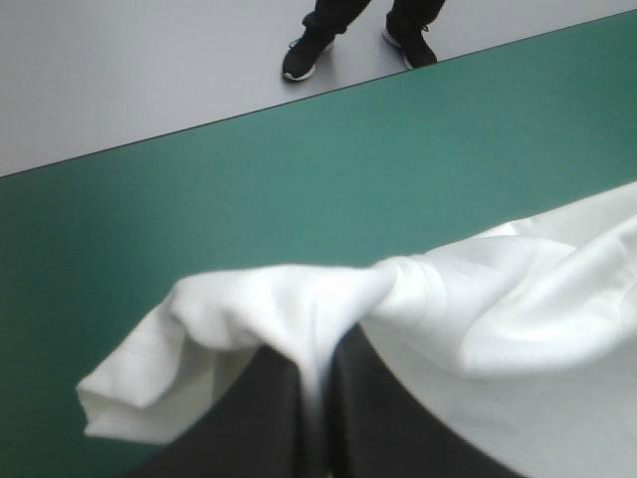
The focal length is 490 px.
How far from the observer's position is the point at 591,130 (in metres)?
0.573

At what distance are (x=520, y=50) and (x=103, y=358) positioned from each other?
0.594 meters

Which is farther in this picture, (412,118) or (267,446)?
(412,118)

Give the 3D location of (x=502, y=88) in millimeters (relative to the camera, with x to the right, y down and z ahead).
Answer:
(226, -153, 598)

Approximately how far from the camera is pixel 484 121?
0.565m

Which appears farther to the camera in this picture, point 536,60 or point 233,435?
point 536,60

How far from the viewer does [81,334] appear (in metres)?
0.385

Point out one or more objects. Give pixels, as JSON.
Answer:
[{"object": "T-shirt", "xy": [479, 320]}]

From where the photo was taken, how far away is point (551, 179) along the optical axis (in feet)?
1.734

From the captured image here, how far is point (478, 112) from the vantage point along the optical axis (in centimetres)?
57.2

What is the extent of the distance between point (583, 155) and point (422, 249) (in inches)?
9.34

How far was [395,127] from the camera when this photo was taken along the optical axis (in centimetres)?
54.5

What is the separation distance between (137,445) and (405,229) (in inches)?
11.28

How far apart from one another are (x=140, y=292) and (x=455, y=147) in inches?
13.85

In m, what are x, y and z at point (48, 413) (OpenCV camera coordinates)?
(-0.188, 0.141, 0.352)

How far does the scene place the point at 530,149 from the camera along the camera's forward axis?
54.8cm

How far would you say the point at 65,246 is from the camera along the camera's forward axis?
1.389 feet
